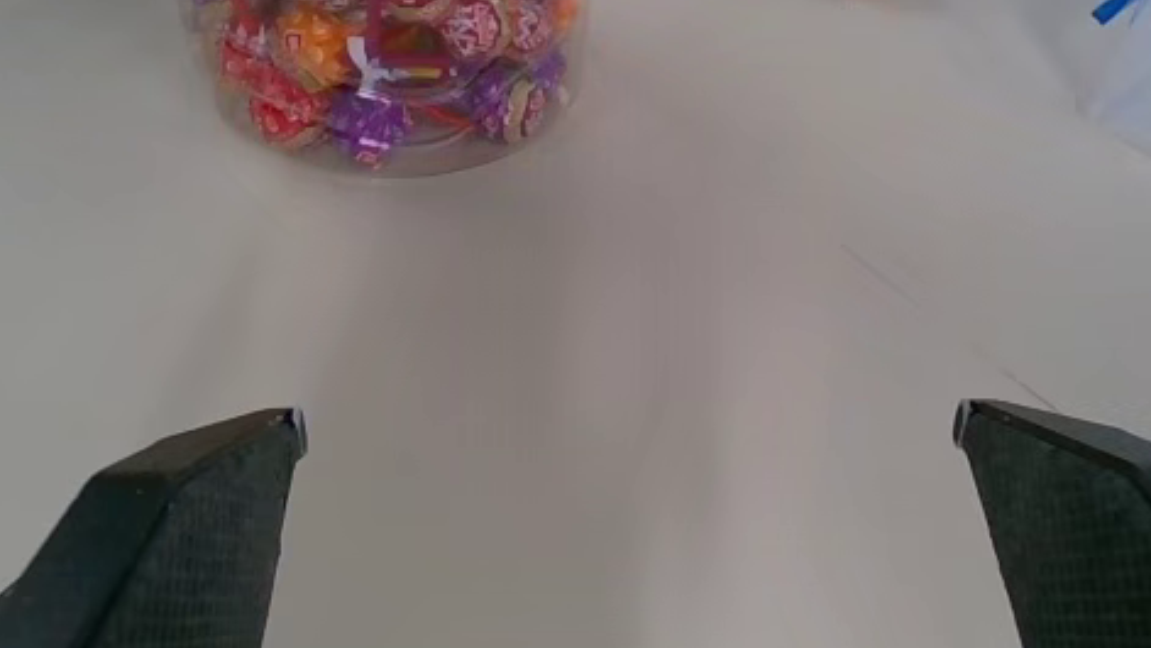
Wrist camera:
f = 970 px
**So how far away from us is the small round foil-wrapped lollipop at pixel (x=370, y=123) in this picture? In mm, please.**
Roughly 299 millimeters from the viewpoint.

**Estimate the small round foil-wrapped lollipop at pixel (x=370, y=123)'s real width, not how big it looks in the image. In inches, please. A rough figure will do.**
It measures about 1 inch.

